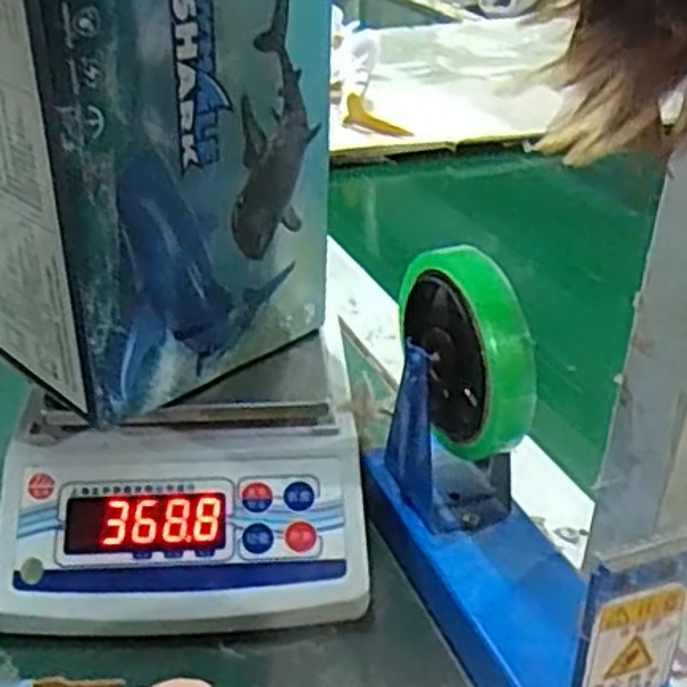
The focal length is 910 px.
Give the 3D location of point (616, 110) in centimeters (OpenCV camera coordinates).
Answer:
(7.8, -6.7, 26.6)

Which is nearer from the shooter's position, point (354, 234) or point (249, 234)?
point (249, 234)

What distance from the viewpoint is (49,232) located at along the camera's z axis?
0.366 metres

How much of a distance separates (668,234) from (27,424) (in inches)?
11.95

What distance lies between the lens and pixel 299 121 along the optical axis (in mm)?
430

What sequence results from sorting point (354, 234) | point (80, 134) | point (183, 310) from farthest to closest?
point (354, 234), point (183, 310), point (80, 134)

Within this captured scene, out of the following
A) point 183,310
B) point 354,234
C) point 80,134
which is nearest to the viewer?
point 80,134

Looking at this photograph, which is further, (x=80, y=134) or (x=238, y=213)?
(x=238, y=213)

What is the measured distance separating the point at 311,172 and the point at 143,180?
0.337ft

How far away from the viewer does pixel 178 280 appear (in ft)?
1.344

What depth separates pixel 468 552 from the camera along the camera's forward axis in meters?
0.417

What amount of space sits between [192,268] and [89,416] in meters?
0.084

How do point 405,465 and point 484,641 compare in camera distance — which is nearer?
point 484,641

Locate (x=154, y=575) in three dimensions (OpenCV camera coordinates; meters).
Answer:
(-0.086, 0.105, 0.408)

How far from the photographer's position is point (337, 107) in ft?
3.372

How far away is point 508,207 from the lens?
1.056 metres

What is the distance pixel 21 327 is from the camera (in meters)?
0.430

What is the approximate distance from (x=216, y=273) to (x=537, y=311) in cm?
72.6

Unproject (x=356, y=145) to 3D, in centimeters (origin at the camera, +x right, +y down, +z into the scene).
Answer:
(1.4, -22.1, 102.4)

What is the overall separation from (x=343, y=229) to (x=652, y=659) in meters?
0.756

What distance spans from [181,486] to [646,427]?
0.689ft

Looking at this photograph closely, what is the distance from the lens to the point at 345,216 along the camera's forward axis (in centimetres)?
102.9

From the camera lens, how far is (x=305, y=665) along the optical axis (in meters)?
0.398
